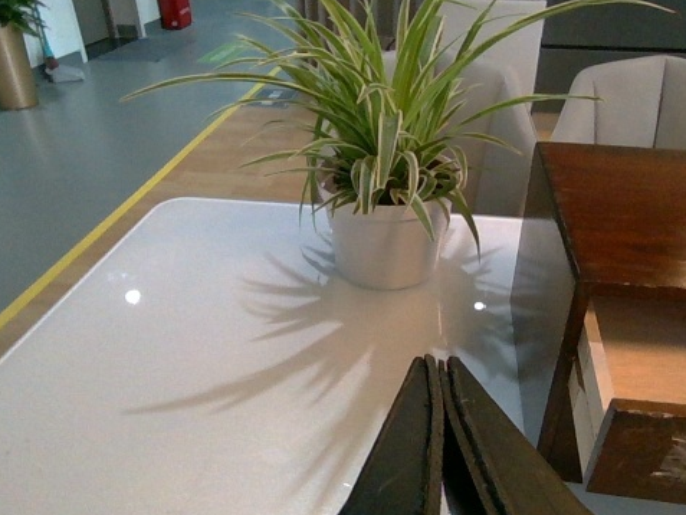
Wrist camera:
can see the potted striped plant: yes
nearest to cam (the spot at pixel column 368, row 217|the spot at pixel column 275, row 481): the spot at pixel column 275, row 481
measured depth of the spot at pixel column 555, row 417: 43 cm
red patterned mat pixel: red patterned mat not visible
